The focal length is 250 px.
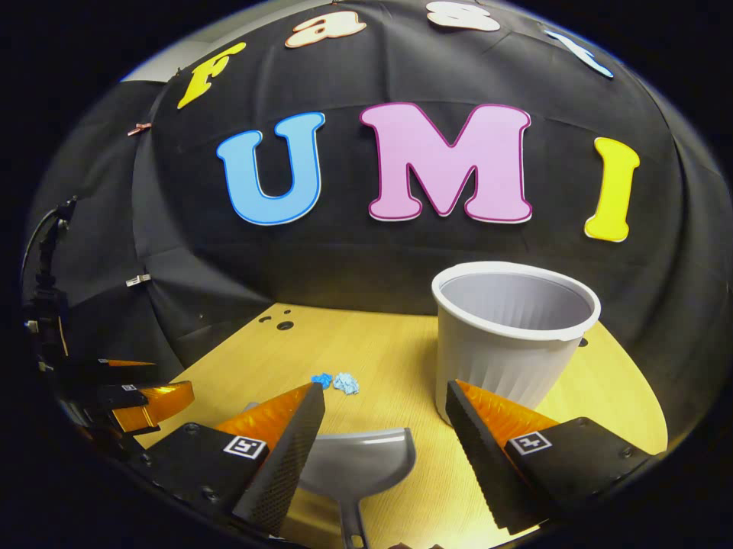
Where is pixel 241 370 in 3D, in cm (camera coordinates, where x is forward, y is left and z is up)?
(48.3, 29.8, -25.4)

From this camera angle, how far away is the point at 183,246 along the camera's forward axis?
0.726m

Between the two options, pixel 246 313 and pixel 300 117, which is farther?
pixel 246 313

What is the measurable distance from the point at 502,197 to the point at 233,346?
31.07 inches

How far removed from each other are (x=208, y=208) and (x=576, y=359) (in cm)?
114.6

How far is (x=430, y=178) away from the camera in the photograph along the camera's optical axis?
464 mm

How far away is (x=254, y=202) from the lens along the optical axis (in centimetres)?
59.5

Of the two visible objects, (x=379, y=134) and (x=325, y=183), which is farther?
(x=325, y=183)

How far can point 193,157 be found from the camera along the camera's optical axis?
562mm

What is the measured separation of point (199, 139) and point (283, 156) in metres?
0.373

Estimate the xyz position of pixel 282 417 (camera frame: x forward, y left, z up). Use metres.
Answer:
(0.099, 0.044, -0.081)

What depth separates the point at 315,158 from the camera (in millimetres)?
504

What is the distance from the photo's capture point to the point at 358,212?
0.550 m

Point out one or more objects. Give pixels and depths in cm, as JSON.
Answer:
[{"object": "white ribbed garbage bin", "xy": [511, 336], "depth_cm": 18.5}, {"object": "grey dustpan", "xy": [363, 457], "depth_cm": 27.1}]

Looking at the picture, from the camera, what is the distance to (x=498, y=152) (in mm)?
393

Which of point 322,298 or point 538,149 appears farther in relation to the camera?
point 322,298

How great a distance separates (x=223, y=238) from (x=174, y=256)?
0.850ft

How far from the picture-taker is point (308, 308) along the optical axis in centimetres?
81.0
